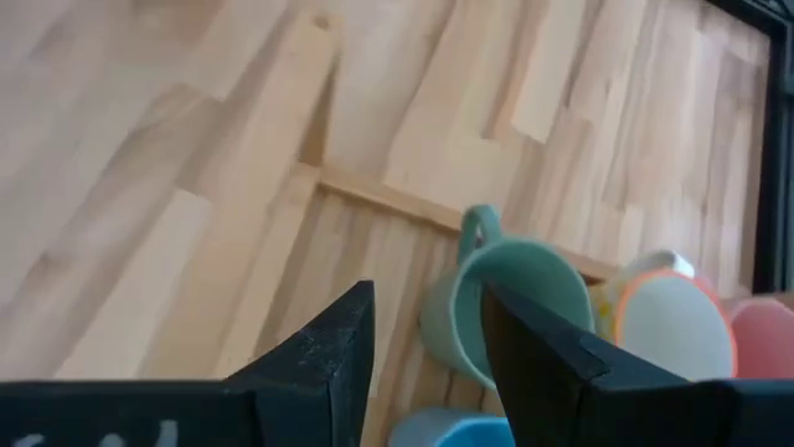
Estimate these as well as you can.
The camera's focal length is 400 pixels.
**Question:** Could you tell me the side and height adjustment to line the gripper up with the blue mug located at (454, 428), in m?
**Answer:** right: 0.025, down: 0.138

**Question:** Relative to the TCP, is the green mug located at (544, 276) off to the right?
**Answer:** yep

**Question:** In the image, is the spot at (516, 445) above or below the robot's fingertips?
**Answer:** below

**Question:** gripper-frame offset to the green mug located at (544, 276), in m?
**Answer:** right: 0.086, down: 0.065, forward: 0.135

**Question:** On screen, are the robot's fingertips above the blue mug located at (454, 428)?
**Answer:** yep

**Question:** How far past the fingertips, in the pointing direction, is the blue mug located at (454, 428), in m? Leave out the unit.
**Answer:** 0.083

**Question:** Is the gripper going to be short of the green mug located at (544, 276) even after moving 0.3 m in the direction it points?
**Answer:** nope

